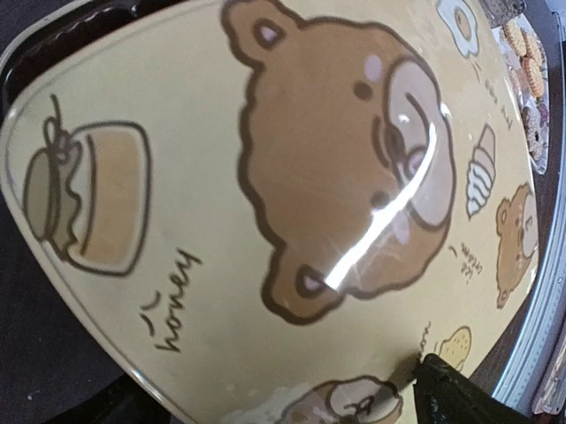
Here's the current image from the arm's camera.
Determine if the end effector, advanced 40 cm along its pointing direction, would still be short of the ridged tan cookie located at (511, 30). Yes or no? no
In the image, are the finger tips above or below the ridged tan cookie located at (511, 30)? below
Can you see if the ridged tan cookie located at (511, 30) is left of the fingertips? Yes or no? no
